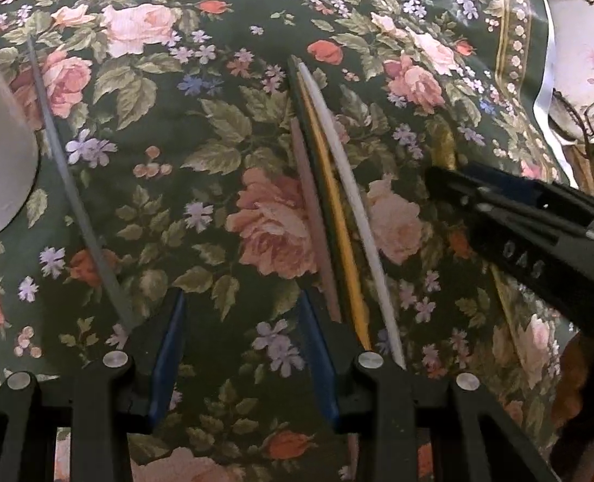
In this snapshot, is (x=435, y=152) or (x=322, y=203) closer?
(x=322, y=203)

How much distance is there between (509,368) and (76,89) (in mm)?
338

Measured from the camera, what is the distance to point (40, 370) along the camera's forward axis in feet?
0.36

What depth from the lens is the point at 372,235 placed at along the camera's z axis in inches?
7.15

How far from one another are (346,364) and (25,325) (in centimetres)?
13.9

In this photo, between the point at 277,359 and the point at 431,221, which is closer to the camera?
the point at 277,359

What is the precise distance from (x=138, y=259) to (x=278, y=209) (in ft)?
0.24

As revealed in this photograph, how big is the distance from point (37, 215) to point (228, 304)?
0.10 meters

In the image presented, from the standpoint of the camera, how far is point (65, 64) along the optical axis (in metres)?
0.14

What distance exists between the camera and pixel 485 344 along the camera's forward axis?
0.19 meters

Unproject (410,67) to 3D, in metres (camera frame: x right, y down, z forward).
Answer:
(0.099, -0.139, 0.237)

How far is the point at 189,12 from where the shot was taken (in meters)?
0.18

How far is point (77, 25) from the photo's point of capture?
0.15 meters

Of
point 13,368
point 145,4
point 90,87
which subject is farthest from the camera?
point 145,4

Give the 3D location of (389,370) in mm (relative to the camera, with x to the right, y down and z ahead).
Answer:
(24, 33, 78)

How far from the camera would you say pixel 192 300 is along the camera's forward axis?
14.3 centimetres

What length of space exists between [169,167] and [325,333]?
113 millimetres

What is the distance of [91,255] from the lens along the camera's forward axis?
131 mm

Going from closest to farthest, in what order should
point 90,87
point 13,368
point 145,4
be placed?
point 13,368 < point 90,87 < point 145,4

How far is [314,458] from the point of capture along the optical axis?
142mm

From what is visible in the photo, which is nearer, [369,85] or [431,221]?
[431,221]

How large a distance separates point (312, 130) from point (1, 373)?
21.3cm

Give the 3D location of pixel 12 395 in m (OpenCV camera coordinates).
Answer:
(-0.065, 0.040, 0.051)
